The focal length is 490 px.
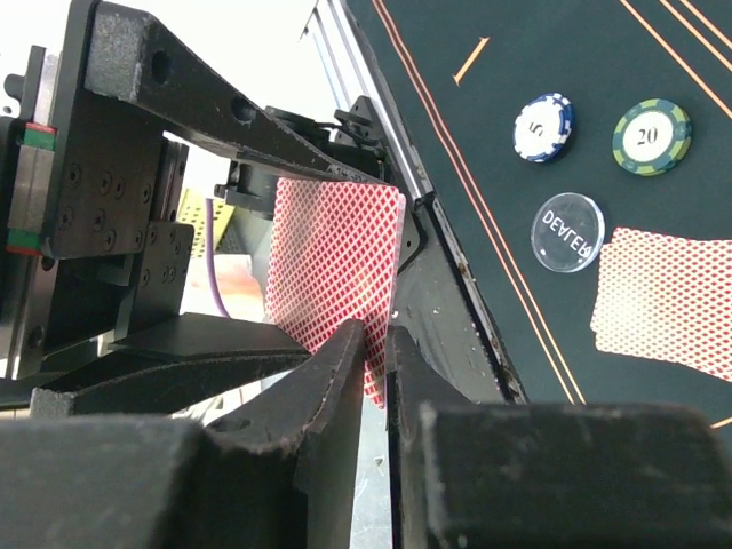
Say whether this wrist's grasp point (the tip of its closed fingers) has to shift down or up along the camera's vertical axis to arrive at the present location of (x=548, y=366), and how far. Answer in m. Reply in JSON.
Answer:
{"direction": "down", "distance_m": 0.042}

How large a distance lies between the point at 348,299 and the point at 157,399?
2.53 inches

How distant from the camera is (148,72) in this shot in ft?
0.383

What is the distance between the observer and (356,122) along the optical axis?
49.3cm

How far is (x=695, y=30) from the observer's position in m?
0.244

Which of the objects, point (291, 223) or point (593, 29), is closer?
point (291, 223)

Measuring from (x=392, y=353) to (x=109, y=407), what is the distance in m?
0.079

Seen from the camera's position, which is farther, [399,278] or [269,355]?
[399,278]

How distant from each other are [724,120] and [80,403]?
0.950 feet

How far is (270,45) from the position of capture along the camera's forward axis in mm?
680

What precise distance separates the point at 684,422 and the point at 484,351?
0.339 m

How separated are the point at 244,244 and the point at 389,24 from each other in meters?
0.438

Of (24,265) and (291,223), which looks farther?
(291,223)

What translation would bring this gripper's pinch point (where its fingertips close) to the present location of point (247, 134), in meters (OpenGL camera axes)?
(-0.039, 0.060, -0.004)

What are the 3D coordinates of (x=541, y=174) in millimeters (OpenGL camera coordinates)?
(118, 67, -323)

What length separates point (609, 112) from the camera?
0.283 meters

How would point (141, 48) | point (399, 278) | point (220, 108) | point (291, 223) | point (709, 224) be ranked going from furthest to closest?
1. point (399, 278)
2. point (709, 224)
3. point (291, 223)
4. point (220, 108)
5. point (141, 48)

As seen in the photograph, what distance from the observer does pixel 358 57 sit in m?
0.539

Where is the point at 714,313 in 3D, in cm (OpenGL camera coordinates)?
(17.1, -1.9, -23.0)

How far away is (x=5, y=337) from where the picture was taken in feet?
0.405

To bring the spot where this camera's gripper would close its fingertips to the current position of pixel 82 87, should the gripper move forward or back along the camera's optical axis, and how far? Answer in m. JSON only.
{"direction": "back", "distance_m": 0.034}

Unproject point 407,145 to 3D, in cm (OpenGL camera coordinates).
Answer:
(3.9, 11.9, -45.4)

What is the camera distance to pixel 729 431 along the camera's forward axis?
222 mm

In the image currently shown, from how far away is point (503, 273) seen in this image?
1.136 feet

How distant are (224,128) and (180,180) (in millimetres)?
66

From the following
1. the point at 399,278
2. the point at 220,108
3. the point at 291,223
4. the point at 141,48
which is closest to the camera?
the point at 141,48

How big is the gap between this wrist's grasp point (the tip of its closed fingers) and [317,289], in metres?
0.039
